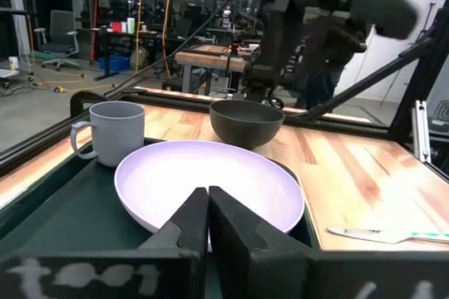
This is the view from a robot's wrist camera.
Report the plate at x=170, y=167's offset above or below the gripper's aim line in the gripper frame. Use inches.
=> In the gripper's own frame, the vertical correction needed to align with the plate at x=170, y=167 is 4.7 inches down.
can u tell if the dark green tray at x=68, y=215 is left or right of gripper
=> Left!
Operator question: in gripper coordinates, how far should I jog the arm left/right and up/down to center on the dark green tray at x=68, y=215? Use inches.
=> Move the gripper 6.2 inches left and 5.3 inches down.
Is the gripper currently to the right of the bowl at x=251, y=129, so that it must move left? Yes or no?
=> no
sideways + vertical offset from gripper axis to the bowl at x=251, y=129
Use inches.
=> The sideways and vertical offset from the gripper's axis to the bowl at x=251, y=129 is 4.2 inches right and 2.8 inches down.
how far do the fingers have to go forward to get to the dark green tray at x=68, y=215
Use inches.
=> 7.6 inches or so.
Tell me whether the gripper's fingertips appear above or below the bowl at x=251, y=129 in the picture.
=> The gripper's fingertips appear below the bowl at x=251, y=129 in the picture.
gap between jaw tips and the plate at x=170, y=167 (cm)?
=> About 33.6 centimeters from the plate at x=170, y=167.
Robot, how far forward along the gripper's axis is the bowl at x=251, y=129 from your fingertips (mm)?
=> Roughly 376 millimeters ahead of the tips.
